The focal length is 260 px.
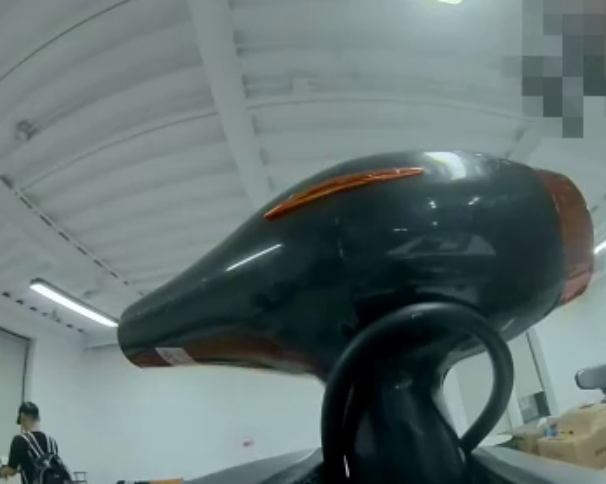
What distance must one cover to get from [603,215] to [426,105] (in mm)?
3061

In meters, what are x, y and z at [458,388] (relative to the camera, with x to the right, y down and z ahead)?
(1.903, 1.839, 2.584)

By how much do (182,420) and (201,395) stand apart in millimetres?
419

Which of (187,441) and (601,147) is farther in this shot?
(187,441)

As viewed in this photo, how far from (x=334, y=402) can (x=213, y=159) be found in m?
2.183

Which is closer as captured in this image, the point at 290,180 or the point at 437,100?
the point at 437,100

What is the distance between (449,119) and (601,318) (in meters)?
4.333

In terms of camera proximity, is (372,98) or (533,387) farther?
(533,387)

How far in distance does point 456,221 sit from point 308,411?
11.037ft

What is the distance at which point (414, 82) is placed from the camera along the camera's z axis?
1529 mm

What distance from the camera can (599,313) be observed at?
2443mm

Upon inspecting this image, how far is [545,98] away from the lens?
1.363 m

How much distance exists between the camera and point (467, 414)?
7.774 feet

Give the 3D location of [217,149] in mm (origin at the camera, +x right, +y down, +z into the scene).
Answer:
(-610, -650, 1991)

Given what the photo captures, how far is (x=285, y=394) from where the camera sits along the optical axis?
9.747ft

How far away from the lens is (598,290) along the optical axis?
104.48 inches

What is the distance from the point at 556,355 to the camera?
92.98 inches

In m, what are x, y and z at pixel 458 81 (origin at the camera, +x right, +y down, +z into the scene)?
(0.865, -1.091, 1.456)

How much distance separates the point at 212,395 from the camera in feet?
10.225

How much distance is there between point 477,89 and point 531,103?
46.5 cm

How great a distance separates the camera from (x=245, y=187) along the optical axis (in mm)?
2313
